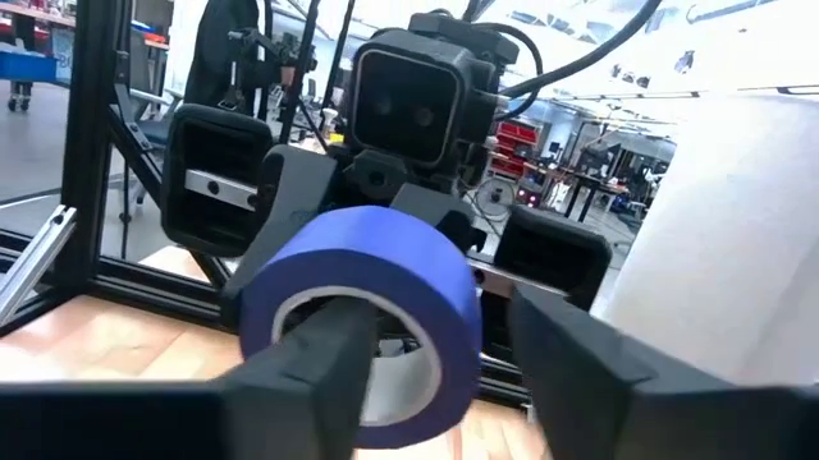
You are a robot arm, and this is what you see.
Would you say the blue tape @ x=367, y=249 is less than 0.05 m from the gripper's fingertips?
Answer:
yep
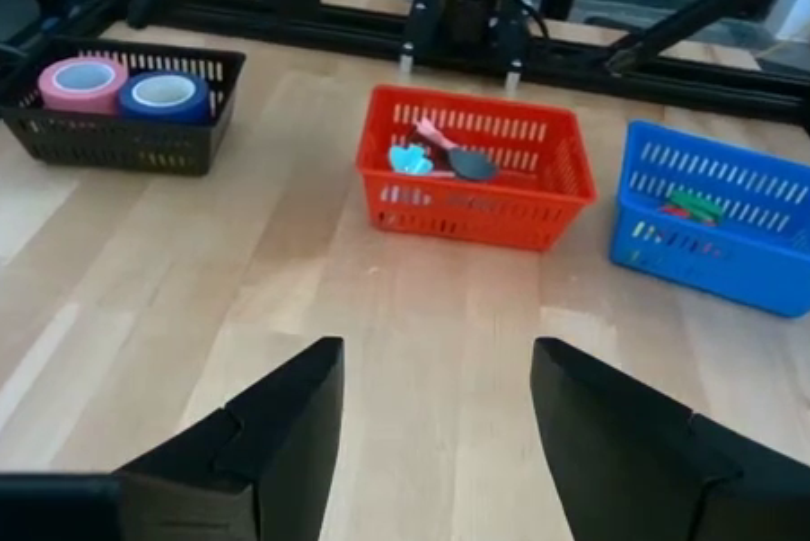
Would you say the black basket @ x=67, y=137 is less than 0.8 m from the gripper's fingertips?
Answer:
yep
